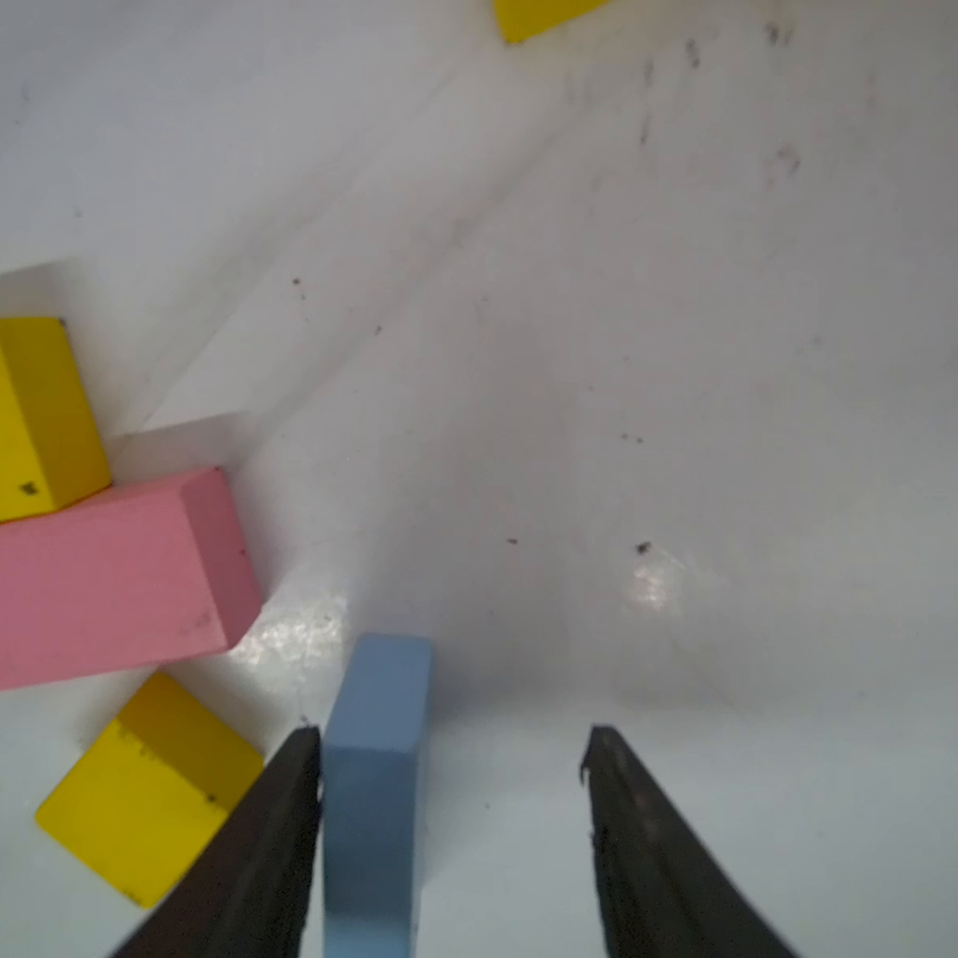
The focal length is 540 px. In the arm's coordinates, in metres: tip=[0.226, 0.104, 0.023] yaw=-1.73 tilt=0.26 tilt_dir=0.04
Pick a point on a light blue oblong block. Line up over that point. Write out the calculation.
Light blue oblong block: at (374, 736)
Spot straight below the gripper: (457, 704)
Gap right in the image ≈ -0.011 m
Gap up in the image ≈ 0.012 m, after correcting for the viewing angle (in raw pixels, the point is below the landing spot)
Image right, in the arm's axes = (cos(yaw), sin(yaw)) = (cos(-1.73), sin(-1.73)) = (-0.159, -0.987)
Image up, in the arm's axes = (-sin(yaw), cos(yaw)) = (0.987, -0.159)
Move = gap right · image right + gap up · image up = -0.011 · (-0.159, -0.987) + 0.012 · (0.987, -0.159) = (0.014, 0.009) m
New position = tip + move = (0.226, 0.104) + (0.014, 0.009) = (0.240, 0.113) m
Distance to move = √(0.014² + 0.009²) = 0.017 m
Already lined up (within 0.02 m)? 0.017 < 0.02, so yes
